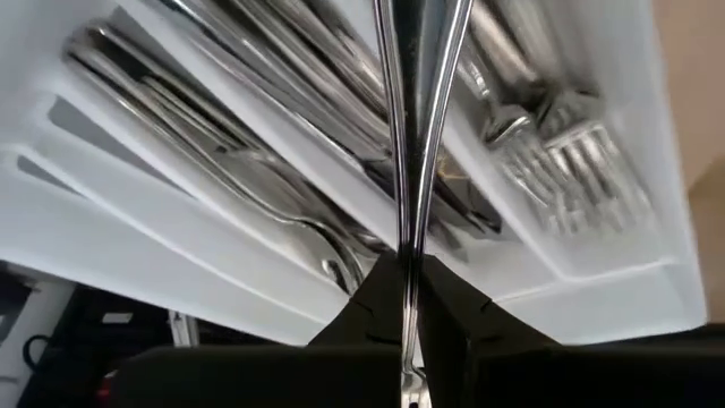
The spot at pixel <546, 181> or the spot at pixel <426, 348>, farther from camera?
the spot at pixel <546, 181>
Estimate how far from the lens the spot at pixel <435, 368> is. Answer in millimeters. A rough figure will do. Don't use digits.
seventy-eight millimetres
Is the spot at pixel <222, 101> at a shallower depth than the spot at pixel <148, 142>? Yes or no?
yes
